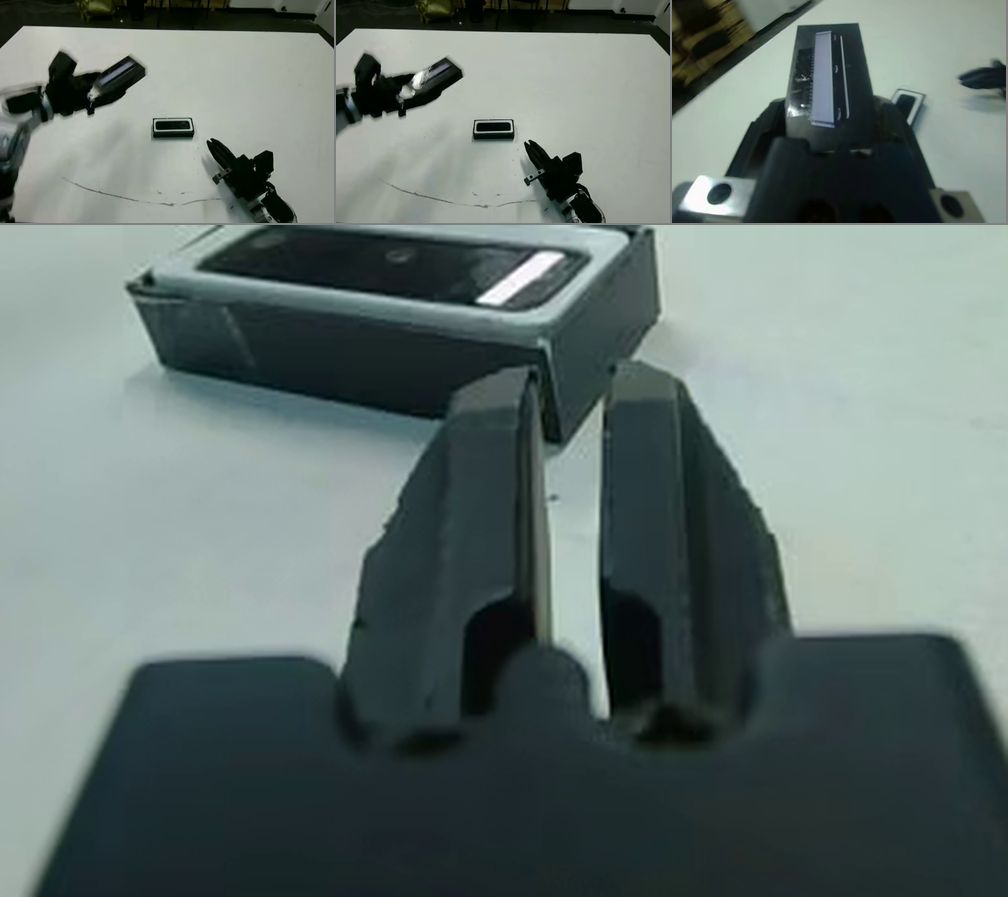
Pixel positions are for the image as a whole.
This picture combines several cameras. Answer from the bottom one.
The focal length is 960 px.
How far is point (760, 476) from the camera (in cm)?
16.7
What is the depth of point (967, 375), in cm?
18.1
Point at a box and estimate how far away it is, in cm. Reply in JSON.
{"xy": [397, 298], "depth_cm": 19.0}
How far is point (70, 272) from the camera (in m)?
0.280
